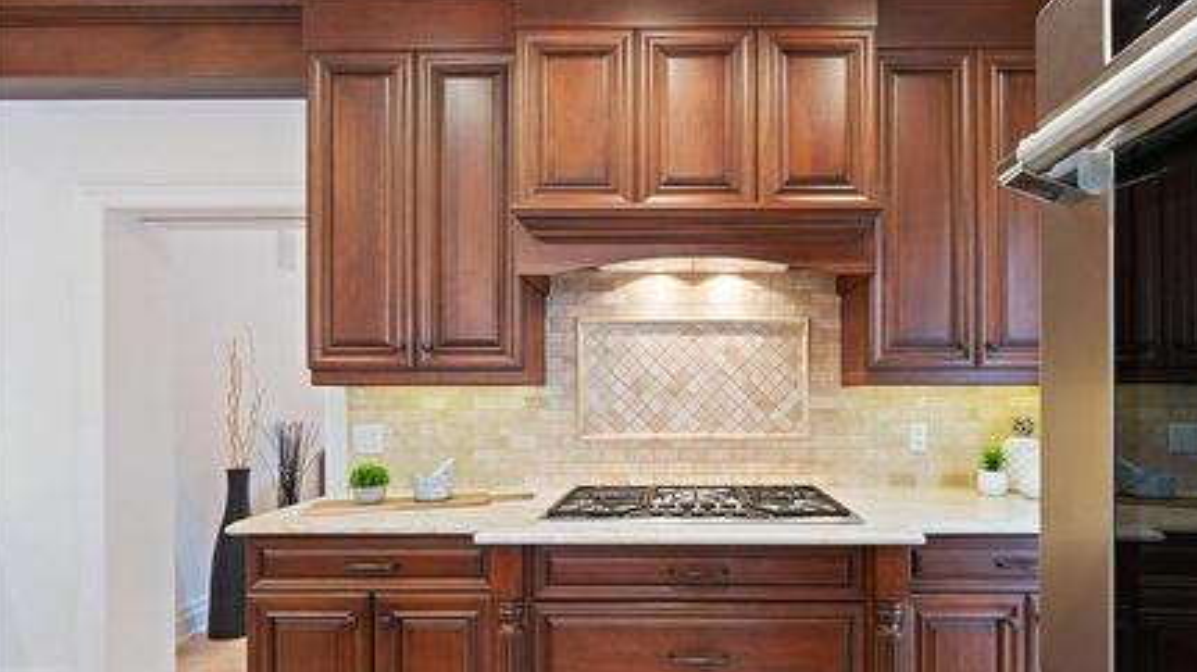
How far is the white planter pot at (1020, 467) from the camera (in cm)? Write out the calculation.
Endpoints: (1021, 436), (1023, 497)
Physical span ≈ 20.9 cm
Apparent span = √((1023 - 1021)² + (497 - 436)²) = 61 px
Focal length ≈ 880 px
Distance from the camera = focal length × physical span / apparent span = 880 × 20.9 / 61 = 301.5 cm
